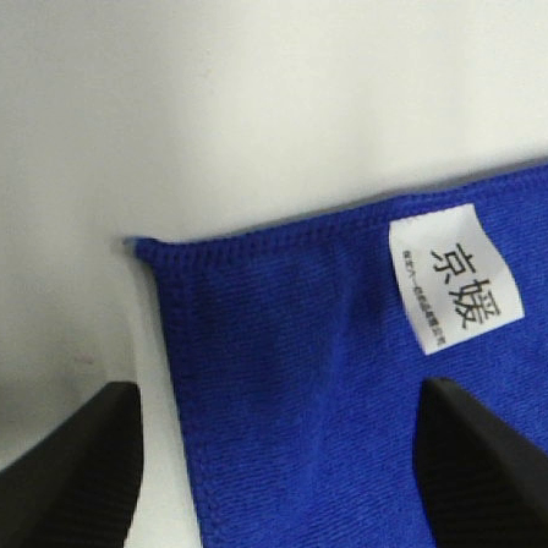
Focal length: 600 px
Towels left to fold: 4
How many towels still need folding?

4 towels

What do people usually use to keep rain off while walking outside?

An umbrella

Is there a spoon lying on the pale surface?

No, there is no spoon in view.

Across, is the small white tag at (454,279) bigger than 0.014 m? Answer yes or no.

Yes

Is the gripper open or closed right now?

The gripper is open, with its two fingers apart.

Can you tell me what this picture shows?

A blue cloth with stitched edges and a white label printed with dark characters lies on a pale surface, with two dark gripper fingers at the bottom of the view.

